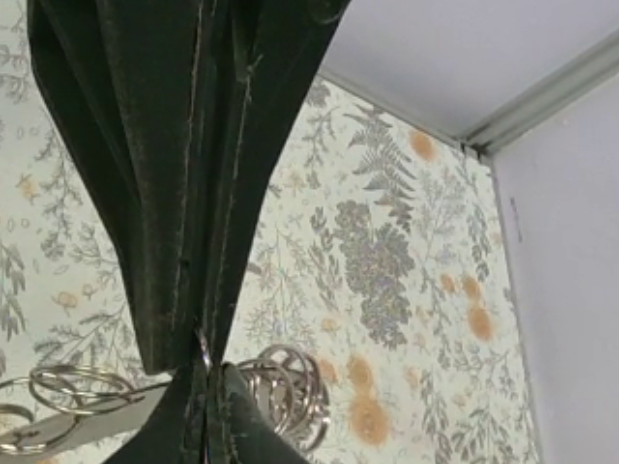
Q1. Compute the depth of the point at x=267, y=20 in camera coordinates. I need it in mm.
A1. 121 millimeters

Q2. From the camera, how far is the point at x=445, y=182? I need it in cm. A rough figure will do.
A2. 89 centimeters

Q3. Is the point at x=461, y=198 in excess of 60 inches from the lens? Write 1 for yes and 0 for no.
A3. 0

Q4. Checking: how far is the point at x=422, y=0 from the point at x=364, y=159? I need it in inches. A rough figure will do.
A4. 7 inches

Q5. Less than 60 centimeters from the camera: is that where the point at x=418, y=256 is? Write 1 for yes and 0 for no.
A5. 0

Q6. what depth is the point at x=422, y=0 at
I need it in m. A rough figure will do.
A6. 0.83 meters

